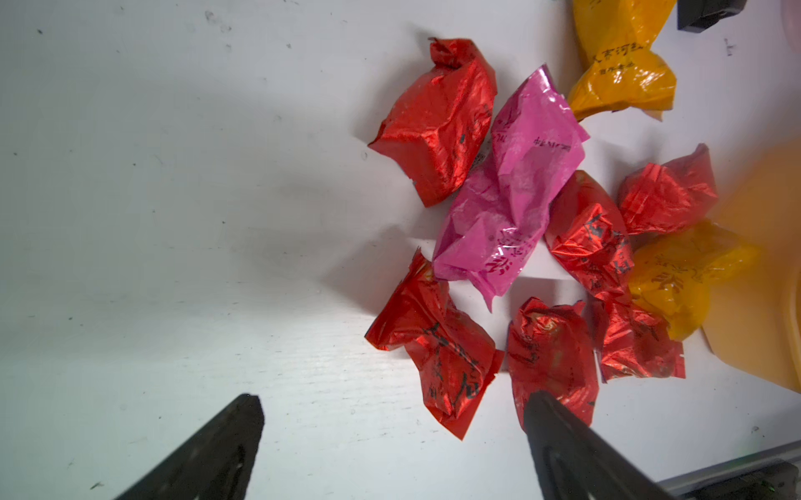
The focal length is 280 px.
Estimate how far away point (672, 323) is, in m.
0.19
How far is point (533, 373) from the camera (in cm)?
18.0
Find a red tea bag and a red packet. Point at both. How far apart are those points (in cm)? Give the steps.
Red tea bag: at (666, 196), depth ≈ 19.5 cm
Red packet: at (552, 361), depth ≈ 17.7 cm
Difference across the image ≈ 13.5 cm
Depth difference = 19.5 − 17.7 = 1.8 cm
Straight-line distance = √(difference across the image² + depth difference²) = √(13.5² + 1.8²) = 13.6 cm
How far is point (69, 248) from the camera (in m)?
0.12
